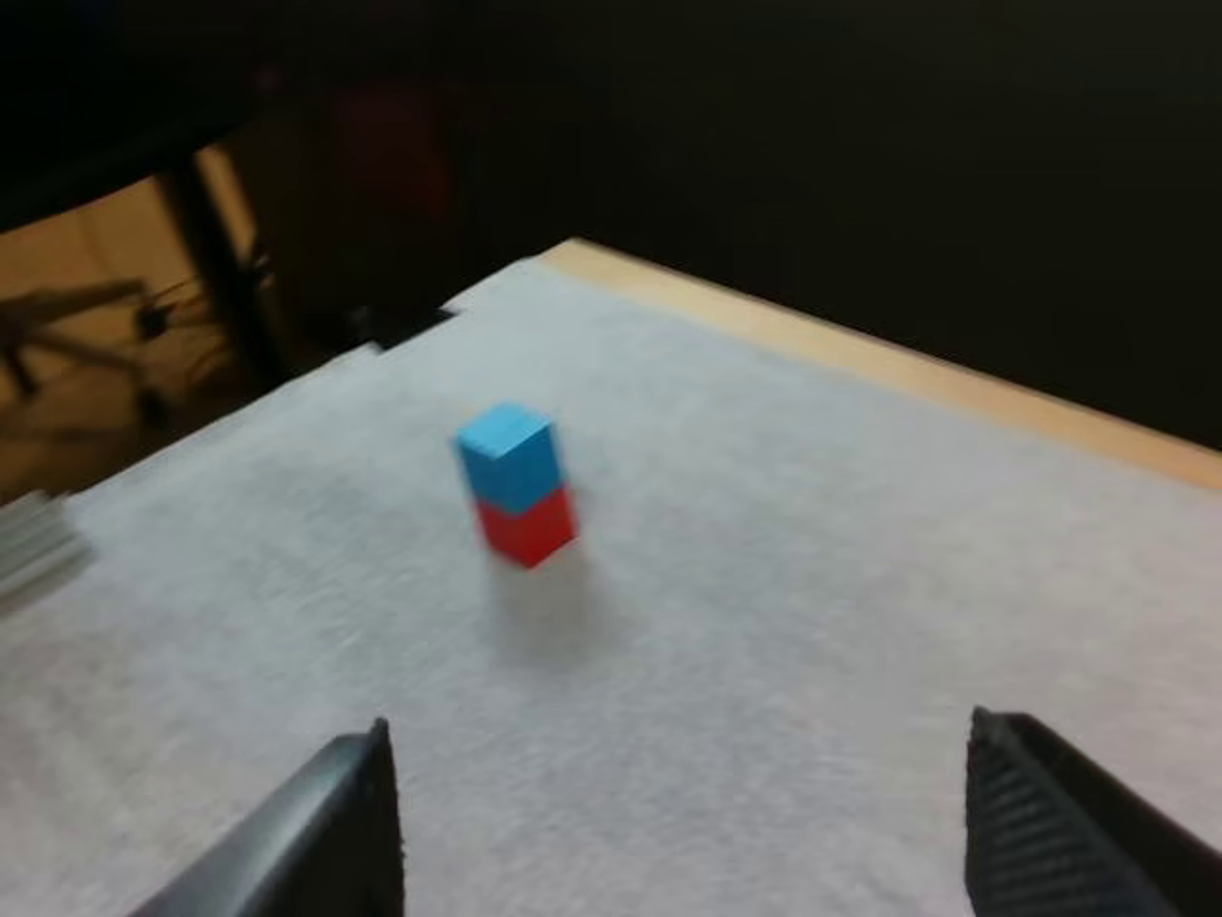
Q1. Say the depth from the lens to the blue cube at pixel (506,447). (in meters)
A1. 0.597

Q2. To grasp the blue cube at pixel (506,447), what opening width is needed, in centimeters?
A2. 5.1

